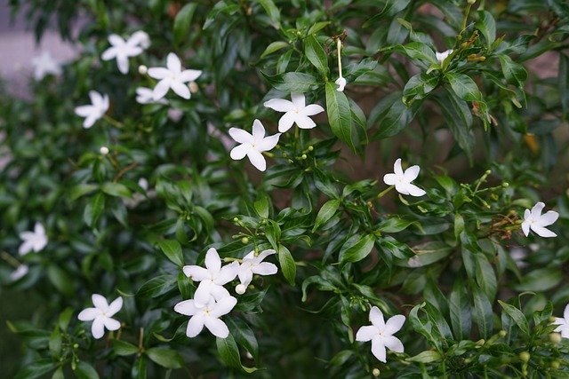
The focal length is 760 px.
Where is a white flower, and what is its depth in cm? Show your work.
Position in the image: (206, 316)
Edges: (174, 310), (230, 311)
Size in pixels = sqrt((230 - 174)**2 + (311 - 310)**2) = 56 px
Actual size ~ 3.0 cm
Distance = focal length * actual size / size in pixels = 760 * 3.0 / 56 = 40.7 cm
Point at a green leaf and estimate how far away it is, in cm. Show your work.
Position in the image: (340, 115)
Edges: (329, 82), (353, 151)
Size in pixels = sqrt((353 - 329)**2 + (151 - 82)**2) = 73 px
Actual size ~ 3.9 cm
Distance = focal length * actual size / size in pixels = 760 * 3.9 / 73 = 40.6 cm
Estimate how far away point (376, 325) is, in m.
0.416
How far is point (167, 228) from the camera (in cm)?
48.0
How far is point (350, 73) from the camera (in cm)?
42.1
